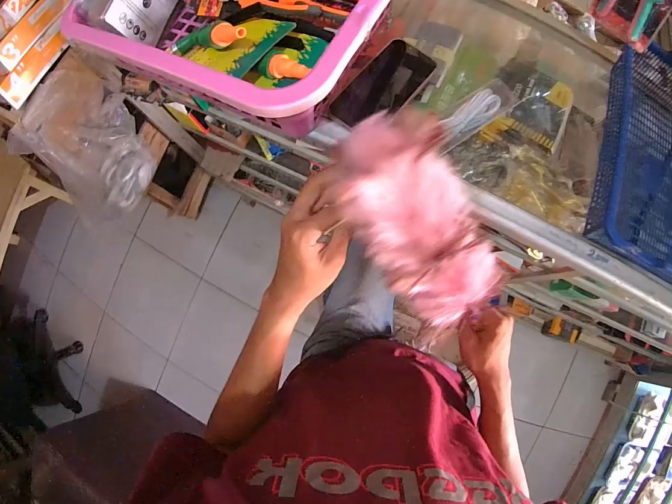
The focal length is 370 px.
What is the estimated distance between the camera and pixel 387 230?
0.974 feet

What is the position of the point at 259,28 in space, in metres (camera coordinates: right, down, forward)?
(-0.094, -0.253, 0.362)

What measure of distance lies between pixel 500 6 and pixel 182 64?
48.2cm

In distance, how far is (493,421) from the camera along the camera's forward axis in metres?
0.411

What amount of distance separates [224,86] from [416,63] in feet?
1.206

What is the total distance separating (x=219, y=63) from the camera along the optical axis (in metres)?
0.353

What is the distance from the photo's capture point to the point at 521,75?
558 mm

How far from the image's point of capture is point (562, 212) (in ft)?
1.767

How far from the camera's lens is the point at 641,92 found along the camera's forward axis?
37.5 cm

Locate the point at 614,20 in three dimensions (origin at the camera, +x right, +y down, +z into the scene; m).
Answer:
(0.357, -0.295, 0.303)

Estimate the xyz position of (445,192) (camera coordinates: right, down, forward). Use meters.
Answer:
(0.092, -0.049, 0.297)

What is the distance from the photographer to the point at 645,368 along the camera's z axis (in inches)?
40.36

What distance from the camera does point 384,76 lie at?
496 mm

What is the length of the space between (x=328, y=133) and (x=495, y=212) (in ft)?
0.715

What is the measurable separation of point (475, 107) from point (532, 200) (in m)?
0.267

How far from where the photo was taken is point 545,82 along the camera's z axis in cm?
54.7

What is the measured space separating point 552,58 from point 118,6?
88.4 cm
